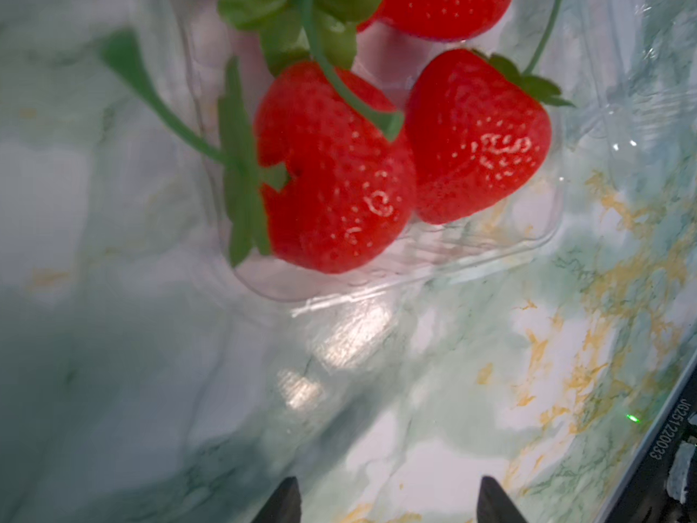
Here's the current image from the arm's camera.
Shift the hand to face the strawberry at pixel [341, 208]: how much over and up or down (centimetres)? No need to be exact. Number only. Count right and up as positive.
[-1, 7]
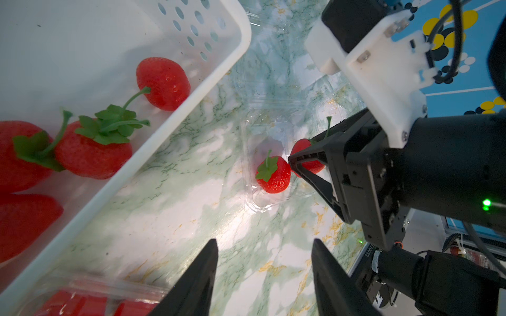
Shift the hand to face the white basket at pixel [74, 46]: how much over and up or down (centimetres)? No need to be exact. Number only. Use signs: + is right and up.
[-14, 9]
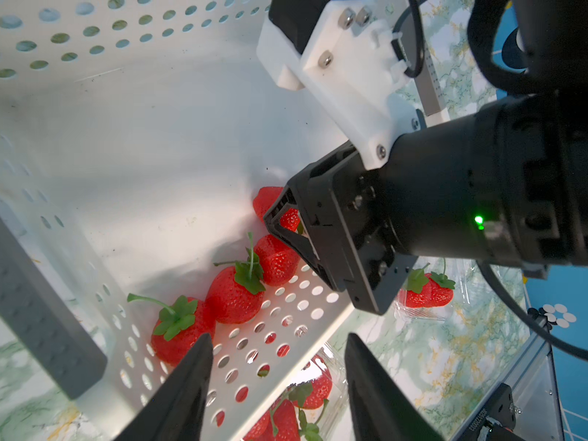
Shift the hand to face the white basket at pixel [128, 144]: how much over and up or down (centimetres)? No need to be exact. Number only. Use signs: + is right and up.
[-10, 5]
